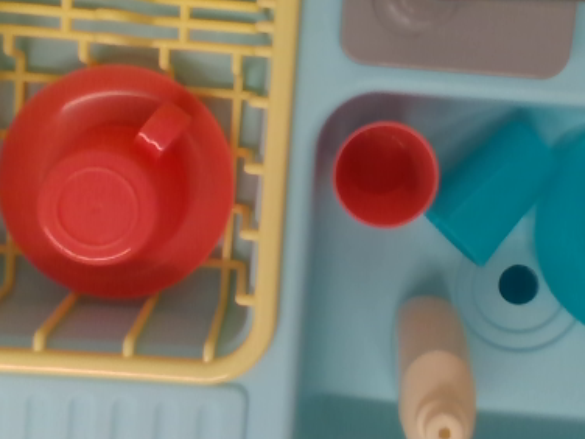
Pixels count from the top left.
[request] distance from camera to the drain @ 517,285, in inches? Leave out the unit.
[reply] 17.0
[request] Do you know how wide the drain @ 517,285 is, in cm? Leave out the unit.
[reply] 1.8
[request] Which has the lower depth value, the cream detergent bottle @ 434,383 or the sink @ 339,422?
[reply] cream detergent bottle
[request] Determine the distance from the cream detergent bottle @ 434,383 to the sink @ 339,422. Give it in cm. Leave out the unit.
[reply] 9.6
